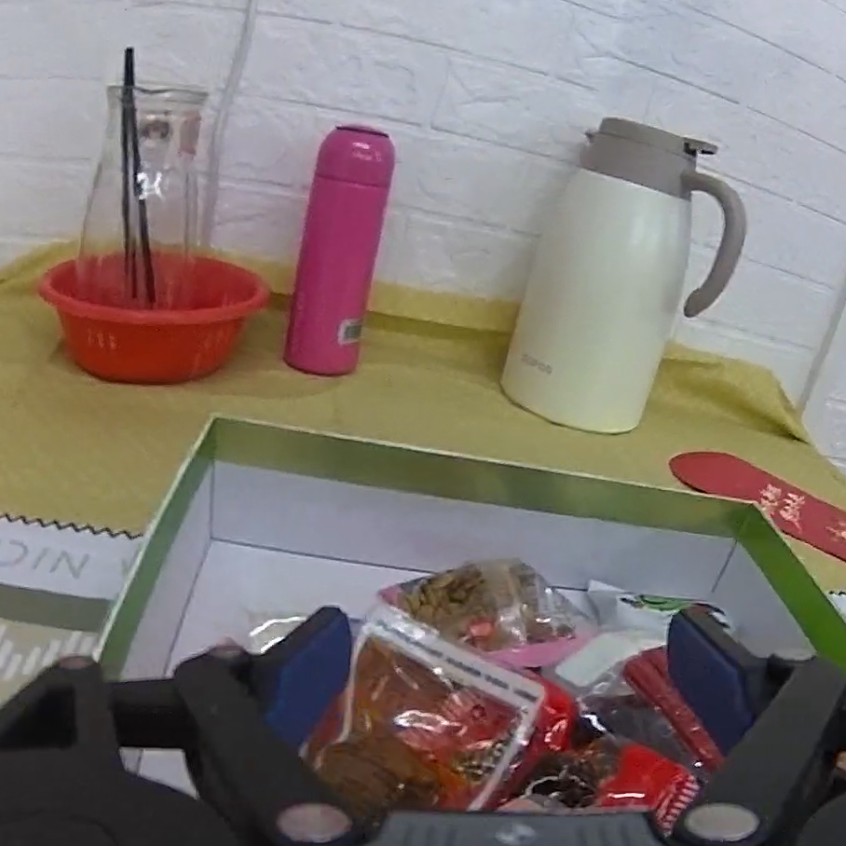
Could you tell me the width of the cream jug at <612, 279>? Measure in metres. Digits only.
0.145
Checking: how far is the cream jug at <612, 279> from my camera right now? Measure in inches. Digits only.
21.1
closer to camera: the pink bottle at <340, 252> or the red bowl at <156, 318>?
red bowl
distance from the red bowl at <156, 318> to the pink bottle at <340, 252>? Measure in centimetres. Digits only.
16.0
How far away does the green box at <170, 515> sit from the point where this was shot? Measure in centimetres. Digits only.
22.8
